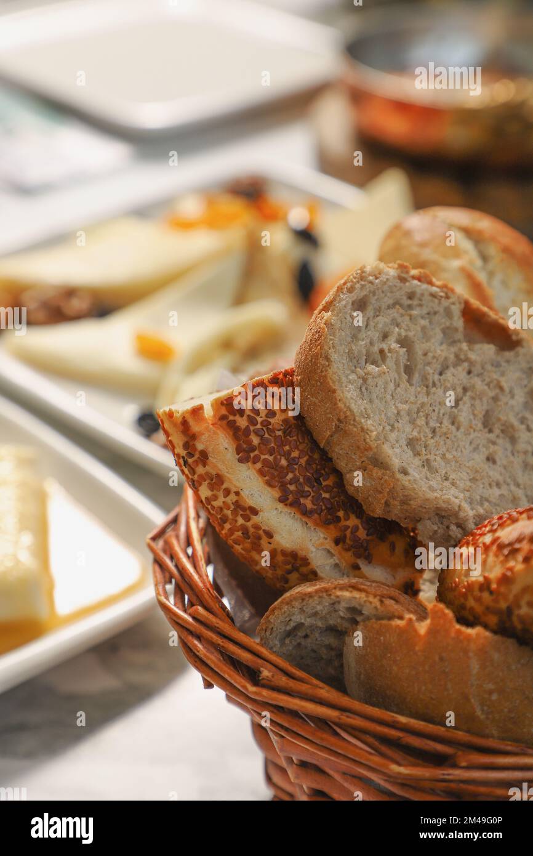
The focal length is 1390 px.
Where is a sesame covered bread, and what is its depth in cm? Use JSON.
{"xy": [280, 489], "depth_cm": 42.3}
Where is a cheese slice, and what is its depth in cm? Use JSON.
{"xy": [123, 326], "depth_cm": 71.6}
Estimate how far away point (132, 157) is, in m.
0.973
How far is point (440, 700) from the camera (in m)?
0.384
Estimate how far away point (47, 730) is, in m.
0.470
